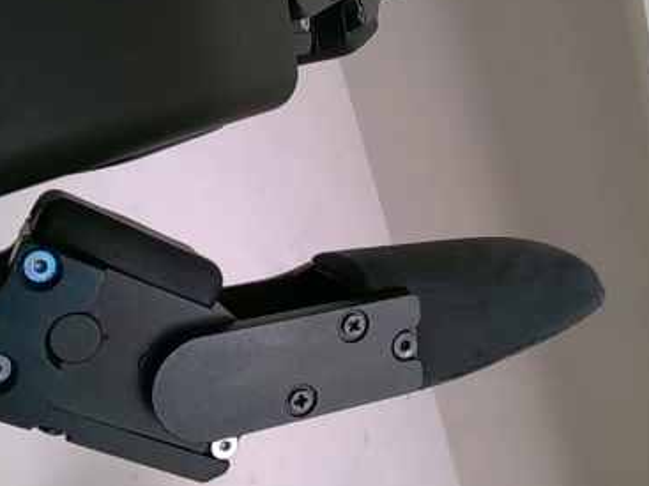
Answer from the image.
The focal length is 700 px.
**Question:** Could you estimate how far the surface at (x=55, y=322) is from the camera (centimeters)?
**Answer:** 7.3 centimeters or so.

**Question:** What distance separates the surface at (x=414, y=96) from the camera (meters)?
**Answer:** Maybe 0.555 meters.

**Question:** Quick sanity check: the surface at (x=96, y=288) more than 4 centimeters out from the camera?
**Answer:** Yes.

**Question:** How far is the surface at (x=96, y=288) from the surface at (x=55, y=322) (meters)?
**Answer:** Close to 0.006 meters.

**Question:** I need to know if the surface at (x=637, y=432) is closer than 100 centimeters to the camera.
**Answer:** Yes.

